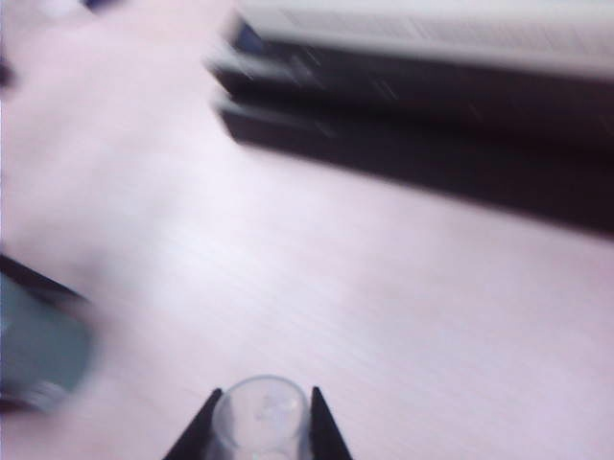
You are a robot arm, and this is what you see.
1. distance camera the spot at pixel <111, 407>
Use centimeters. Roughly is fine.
Depth: 20 cm.
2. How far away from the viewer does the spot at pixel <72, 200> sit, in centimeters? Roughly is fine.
Looks like 29 cm.
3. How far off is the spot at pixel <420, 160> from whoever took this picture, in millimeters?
It's roughly 190 mm from the lens.
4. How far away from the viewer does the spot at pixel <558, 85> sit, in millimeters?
It's about 153 mm away.
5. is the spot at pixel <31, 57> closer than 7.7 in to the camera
No
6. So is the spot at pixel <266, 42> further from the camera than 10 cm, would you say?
Yes
